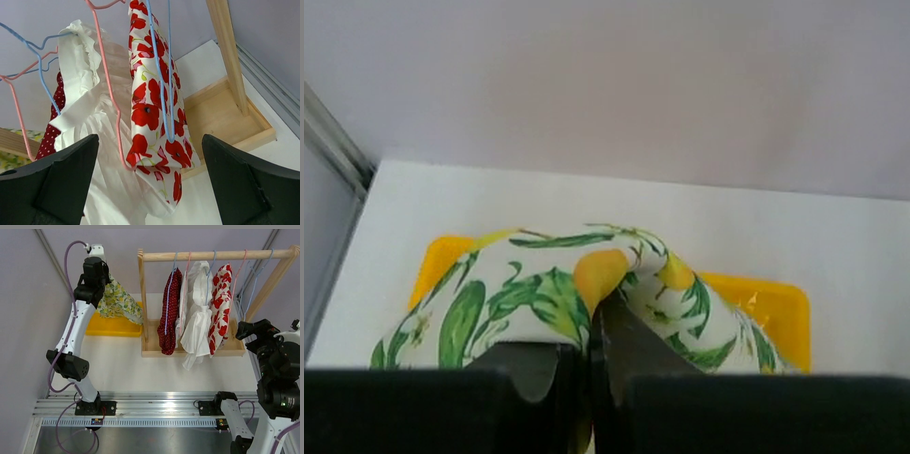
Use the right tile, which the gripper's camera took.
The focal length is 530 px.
Question: How far does the skirt seen at (525,294) sit from point (808,159)?
Answer: 50.2 centimeters

Question: How far does the tray seen at (777,308) sit from point (588,102)?
Answer: 26.5 centimeters

Question: How far does point (398,38) sit from point (405,62)?
Answer: 3.0 centimeters

Question: How far does point (903,359) sit from point (368,269)?
Answer: 56.3 centimeters

Question: Depth of the skirt seen at (525,294) from the viewer?
Answer: 10.4 centimeters

